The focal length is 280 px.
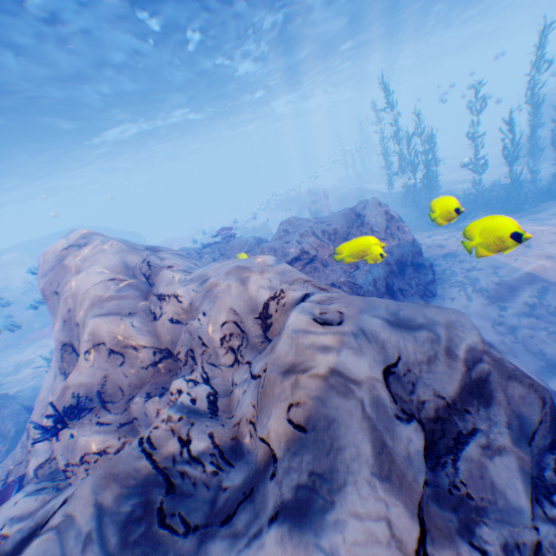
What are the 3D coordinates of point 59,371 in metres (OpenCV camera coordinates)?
(-4.23, 1.81, 5.38)

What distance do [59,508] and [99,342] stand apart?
2.83 m

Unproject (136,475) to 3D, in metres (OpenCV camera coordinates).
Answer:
(-1.21, 1.69, 2.38)

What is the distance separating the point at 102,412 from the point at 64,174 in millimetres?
41112

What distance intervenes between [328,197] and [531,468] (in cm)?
2591

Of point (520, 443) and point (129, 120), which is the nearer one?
point (520, 443)

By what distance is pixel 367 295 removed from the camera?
7473 millimetres

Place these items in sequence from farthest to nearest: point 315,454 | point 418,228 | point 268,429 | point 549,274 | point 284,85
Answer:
point 284,85 → point 418,228 → point 549,274 → point 268,429 → point 315,454

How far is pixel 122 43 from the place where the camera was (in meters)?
12.7

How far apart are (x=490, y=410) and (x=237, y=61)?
23347mm

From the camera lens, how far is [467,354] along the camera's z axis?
263 centimetres

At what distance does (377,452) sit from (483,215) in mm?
16605

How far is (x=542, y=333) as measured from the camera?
7012 millimetres

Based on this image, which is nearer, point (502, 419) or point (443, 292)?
point (502, 419)

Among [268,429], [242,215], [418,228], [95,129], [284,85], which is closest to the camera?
[268,429]

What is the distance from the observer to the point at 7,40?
33.6ft

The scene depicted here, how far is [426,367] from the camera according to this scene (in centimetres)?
256

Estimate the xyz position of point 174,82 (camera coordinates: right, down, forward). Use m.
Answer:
(-7.00, -13.21, 18.75)

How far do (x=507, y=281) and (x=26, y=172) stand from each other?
3922 centimetres

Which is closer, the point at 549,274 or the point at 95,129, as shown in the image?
the point at 549,274

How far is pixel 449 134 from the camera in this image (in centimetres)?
6384

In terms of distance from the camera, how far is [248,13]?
13.8 metres

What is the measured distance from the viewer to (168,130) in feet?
101
